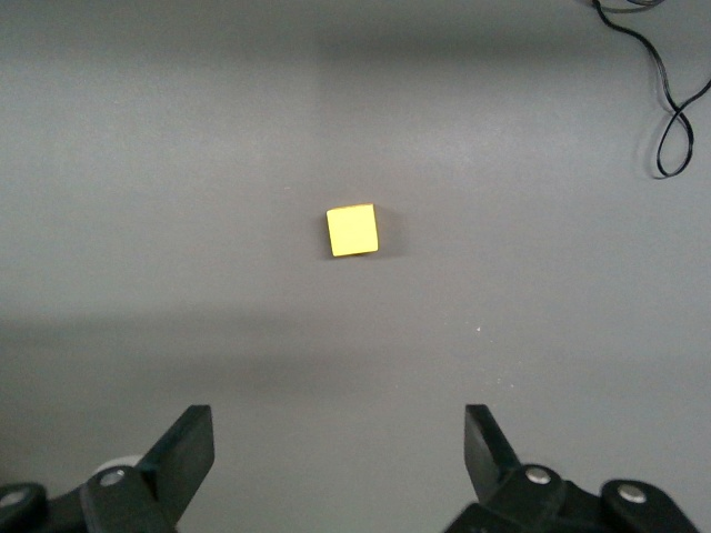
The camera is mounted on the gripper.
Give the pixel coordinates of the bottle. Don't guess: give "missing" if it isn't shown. missing
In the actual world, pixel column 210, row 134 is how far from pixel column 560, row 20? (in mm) 409mm.
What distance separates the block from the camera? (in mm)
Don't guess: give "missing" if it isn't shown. 463mm.
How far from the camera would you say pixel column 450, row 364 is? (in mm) 533mm.
